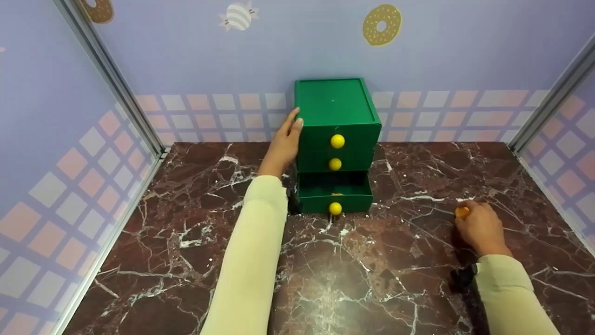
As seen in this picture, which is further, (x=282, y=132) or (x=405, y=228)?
(x=405, y=228)

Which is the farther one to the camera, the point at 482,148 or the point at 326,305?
the point at 482,148

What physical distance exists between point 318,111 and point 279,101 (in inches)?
7.81

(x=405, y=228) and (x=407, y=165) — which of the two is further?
(x=407, y=165)

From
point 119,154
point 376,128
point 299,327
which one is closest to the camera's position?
point 299,327

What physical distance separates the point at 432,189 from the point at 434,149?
0.563 feet

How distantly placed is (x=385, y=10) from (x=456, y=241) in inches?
21.95

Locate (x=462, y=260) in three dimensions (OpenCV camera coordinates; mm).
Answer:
(362, 196, 541)

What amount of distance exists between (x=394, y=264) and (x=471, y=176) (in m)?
0.382

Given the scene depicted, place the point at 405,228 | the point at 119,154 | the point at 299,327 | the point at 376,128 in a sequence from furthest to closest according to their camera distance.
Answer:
the point at 119,154 > the point at 405,228 > the point at 376,128 > the point at 299,327

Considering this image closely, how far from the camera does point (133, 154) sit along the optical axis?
757 mm

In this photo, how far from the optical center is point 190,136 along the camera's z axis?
829 mm

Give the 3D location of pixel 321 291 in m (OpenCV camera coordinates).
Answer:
(0.045, 0.248, 0.508)

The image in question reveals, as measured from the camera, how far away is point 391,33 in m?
0.587

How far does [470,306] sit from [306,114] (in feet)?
1.700

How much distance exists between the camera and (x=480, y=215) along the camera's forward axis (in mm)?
509

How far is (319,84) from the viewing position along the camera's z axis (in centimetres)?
63.7

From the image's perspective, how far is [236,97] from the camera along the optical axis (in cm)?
72.3

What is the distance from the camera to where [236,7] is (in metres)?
0.557

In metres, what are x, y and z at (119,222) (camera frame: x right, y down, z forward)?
(-0.516, 0.142, 0.696)

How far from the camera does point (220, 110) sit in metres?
0.757

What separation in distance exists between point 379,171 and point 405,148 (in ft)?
0.479

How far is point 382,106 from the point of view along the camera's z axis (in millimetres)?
730
